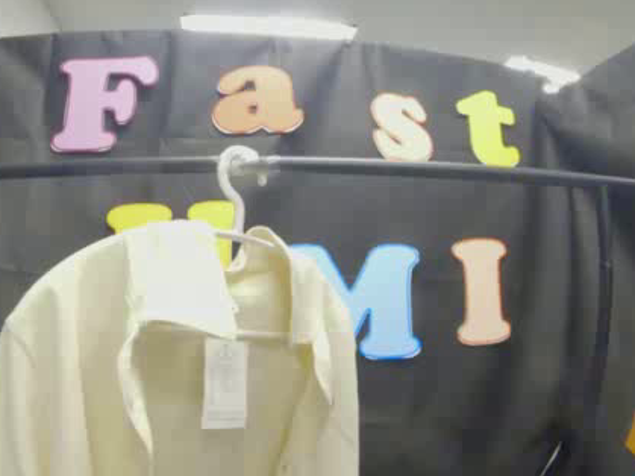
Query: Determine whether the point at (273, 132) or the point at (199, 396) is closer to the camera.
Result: The point at (199, 396).
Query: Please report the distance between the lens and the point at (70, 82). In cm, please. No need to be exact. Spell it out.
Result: One hundred fourteen centimetres.
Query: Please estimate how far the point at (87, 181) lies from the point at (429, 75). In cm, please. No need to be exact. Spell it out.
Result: One hundred five centimetres.
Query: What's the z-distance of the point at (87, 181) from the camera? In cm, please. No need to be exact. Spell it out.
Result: One hundred six centimetres.
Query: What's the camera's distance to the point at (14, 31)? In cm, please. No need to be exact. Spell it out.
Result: One hundred seventy-five centimetres.
